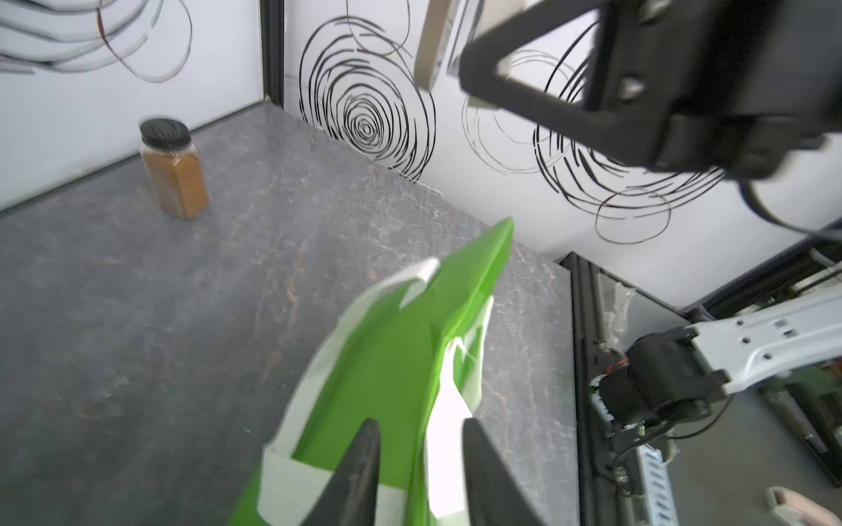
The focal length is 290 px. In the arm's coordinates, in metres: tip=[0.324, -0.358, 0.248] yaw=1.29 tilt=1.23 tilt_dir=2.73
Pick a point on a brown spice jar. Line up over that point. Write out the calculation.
Brown spice jar: pixel (173, 165)
Spot straight below the gripper: (325, 510)
Gap right in the image ≈ -0.235 m
Gap up in the image ≈ 0.275 m
Image right, in the arm's axes = (cos(yaw), sin(yaw)) = (cos(1.29), sin(1.29)) = (0.277, 0.961)
Image up, in the arm's axes = (-sin(yaw), cos(yaw)) = (-0.961, 0.277)
Move = gap right × image right + gap up × image up = -0.235 × (0.277, 0.961) + 0.275 × (-0.961, 0.277) = (-0.329, -0.150) m
Goal = tip + move = (0.324, -0.358) + (-0.329, -0.150) = (-0.005, -0.508) m
Distance to move = √((-0.329)² + (-0.150)²) = 0.362 m
Lined up already (within 0.02 m)? 0.362 ≥ 0.02, so no
